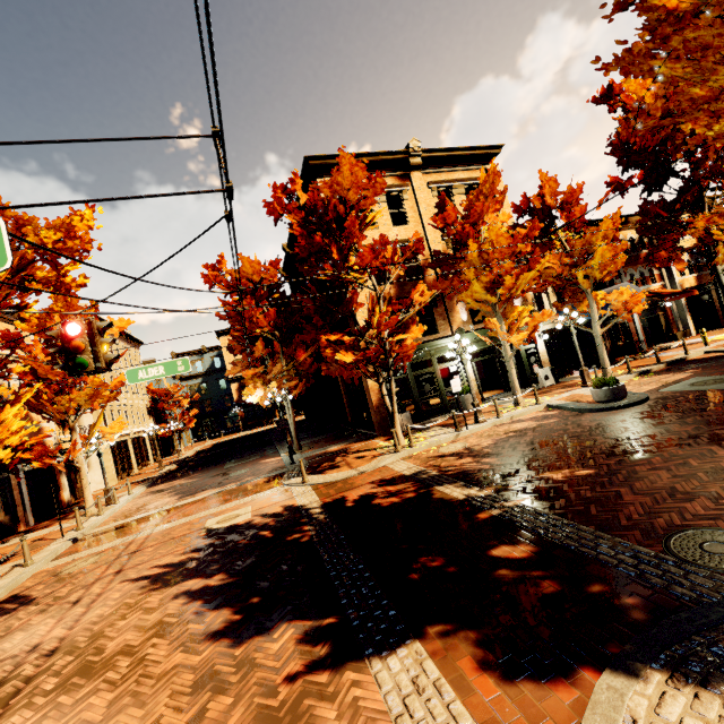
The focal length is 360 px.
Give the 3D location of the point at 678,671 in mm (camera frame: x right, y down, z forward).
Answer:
(2607, 2551, 2984)

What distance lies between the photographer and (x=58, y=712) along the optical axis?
447 cm

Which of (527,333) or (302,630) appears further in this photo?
(527,333)

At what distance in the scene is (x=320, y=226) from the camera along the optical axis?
14.0m

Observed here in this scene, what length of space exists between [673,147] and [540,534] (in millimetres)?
6072

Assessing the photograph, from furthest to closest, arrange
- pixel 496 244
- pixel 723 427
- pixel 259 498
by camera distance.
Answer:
1. pixel 496 244
2. pixel 259 498
3. pixel 723 427

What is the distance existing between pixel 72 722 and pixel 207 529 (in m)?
6.12

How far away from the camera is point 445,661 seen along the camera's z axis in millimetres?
3723

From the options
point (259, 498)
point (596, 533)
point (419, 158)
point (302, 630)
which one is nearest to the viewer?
point (302, 630)

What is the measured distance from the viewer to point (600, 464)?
7.72 metres

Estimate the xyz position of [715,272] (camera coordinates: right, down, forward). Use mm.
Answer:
(20218, -5143, 20703)

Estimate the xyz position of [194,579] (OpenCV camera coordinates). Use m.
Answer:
(-3.36, 4.35, 7.23)

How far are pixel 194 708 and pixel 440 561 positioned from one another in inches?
139

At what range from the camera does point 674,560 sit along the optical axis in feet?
14.1

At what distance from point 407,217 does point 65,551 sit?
20.0 metres

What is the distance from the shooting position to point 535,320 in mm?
14500

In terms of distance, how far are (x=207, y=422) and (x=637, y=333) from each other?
2342 inches

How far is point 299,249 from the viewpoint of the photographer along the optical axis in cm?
1241

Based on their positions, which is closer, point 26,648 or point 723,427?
point 26,648

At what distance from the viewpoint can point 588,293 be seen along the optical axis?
58.1 feet

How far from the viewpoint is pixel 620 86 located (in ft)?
65.3

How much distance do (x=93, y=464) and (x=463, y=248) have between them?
28968 mm

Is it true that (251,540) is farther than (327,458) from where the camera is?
No
